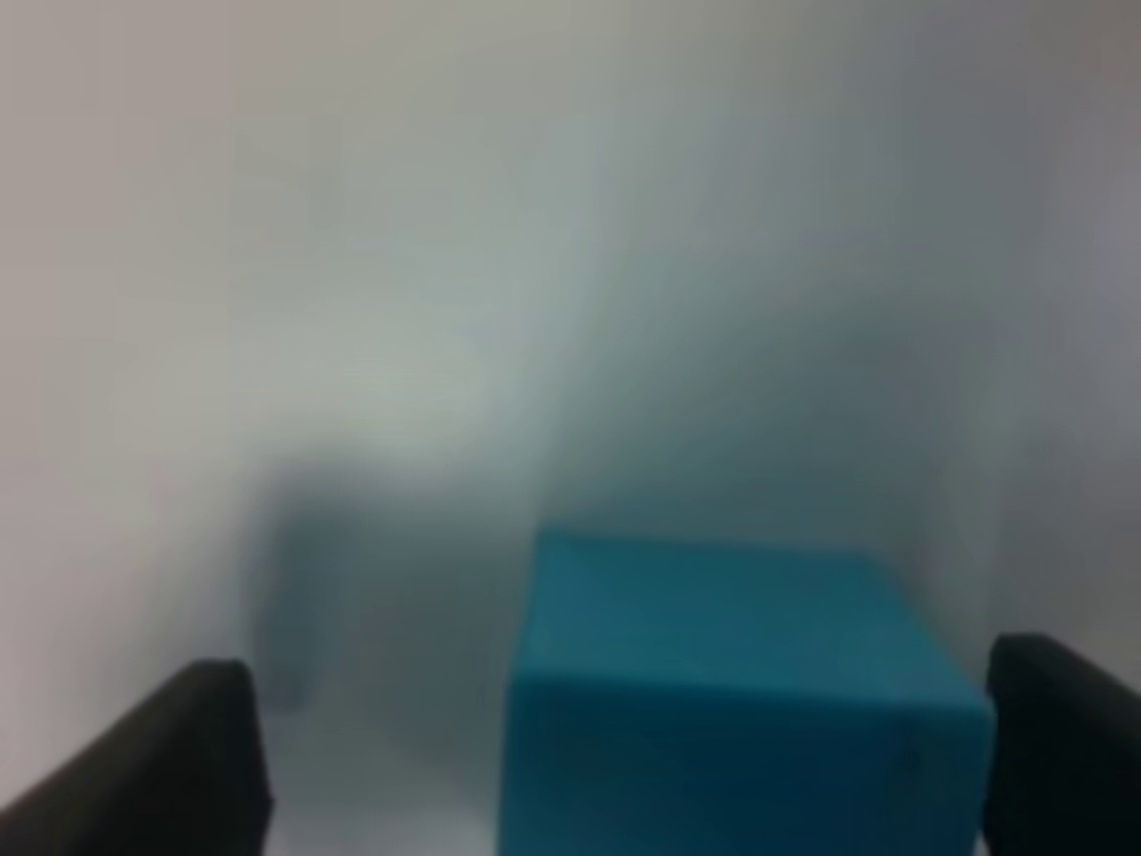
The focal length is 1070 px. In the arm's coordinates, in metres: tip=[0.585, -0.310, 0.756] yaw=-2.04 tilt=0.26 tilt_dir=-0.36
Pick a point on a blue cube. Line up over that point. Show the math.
Blue cube: pixel (751, 698)
Where the gripper would land: (608, 710)
Gap right in the picture ≈ 0.010 m
Gap up in the picture ≈ 0.015 m
Picture right, in the arm's axes = (cos(yaw), sin(yaw)) = (cos(-2.04), sin(-2.04)) = (-0.452, -0.892)
Picture up, in the arm's axes = (-sin(yaw), cos(yaw)) = (0.892, -0.452)
Move = gap right * picture right + gap up * picture up = 0.010 * (-0.452, -0.892) + 0.015 * (0.892, -0.452) = (0.009, -0.016) m
New position = tip + move = (0.585, -0.310) + (0.009, -0.016) = (0.594, -0.326) m
Distance to move = sqrt(0.009^2 + (-0.016)^2) = 0.018 m
Lined up already (within 0.02 m)? 0.018 < 0.02, so yes
